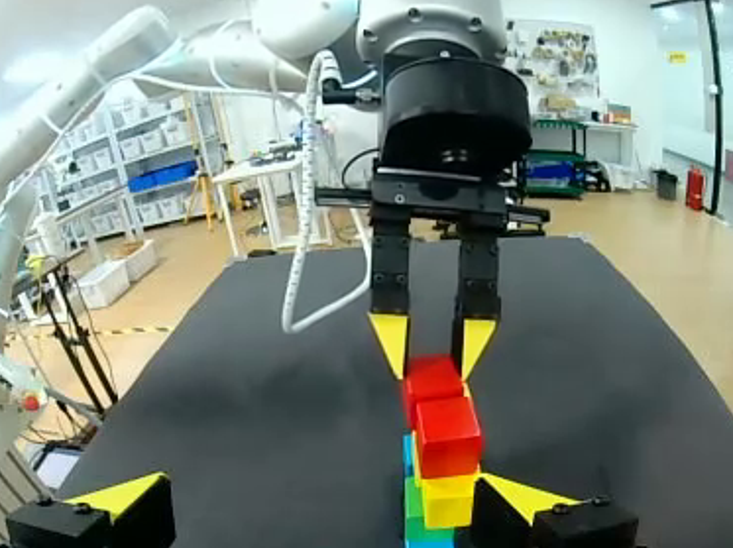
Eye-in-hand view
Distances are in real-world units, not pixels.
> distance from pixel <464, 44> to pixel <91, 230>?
Approximately 4535 mm
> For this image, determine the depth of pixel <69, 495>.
Approximately 278 mm
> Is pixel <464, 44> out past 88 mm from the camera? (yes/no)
Yes
